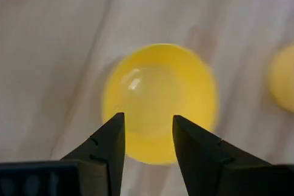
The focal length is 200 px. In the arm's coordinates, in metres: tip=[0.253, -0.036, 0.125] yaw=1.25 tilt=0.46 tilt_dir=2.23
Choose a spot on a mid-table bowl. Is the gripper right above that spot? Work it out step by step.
Mid-table bowl: pixel (159, 102)
Going straight down, the gripper lands at: (117, 108)
Gap right in the image ≈ 0.053 m
Gap up in the image ≈ 0.007 m
Image right, in the arm's axes = (cos(yaw), sin(yaw)) = (cos(1.25), sin(1.25)) = (0.315, 0.949)
Image up, in the arm's axes = (-sin(yaw), cos(yaw)) = (-0.949, 0.315)
Move = gap right × image right + gap up × image up = 0.053 × (0.315, 0.949) + 0.007 × (-0.949, 0.315) = (0.010, 0.053) m
New position = tip + move = (0.253, -0.036) + (0.010, 0.053) = (0.263, 0.017) m
Distance to move = √(0.010² + 0.053²) = 0.054 m
Lined up (within 0.02 m)? 0.054 ≥ 0.02, so no
